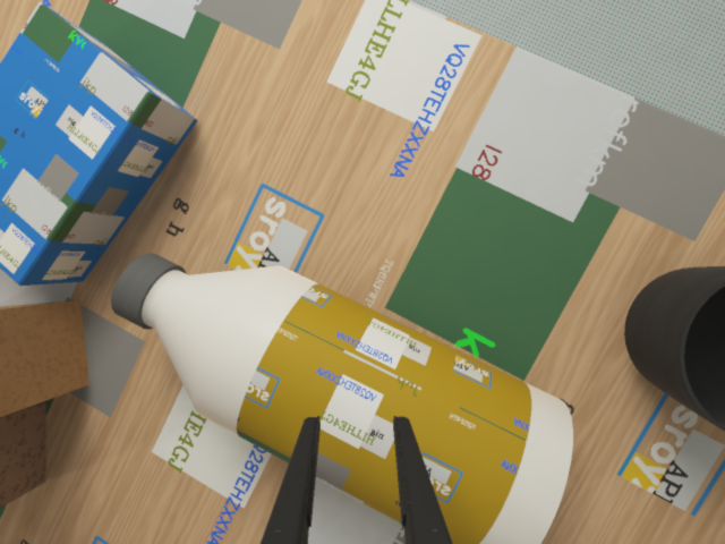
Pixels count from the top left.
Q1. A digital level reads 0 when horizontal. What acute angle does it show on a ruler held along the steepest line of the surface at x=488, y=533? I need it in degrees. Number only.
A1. 16

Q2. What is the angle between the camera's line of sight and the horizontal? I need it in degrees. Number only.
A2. 81

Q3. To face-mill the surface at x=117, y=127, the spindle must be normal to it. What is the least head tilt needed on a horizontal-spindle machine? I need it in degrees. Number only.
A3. 89

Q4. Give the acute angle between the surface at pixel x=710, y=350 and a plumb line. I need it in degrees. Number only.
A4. 90

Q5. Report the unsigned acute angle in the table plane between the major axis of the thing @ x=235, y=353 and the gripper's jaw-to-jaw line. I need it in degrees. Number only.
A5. 25

